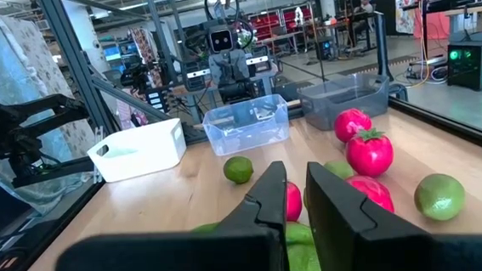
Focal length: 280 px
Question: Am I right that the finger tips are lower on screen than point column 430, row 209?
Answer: No

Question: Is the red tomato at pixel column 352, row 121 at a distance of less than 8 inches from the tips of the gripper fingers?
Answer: No

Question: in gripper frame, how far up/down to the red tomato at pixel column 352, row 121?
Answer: 4.3 inches down

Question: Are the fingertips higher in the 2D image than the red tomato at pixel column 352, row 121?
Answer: No

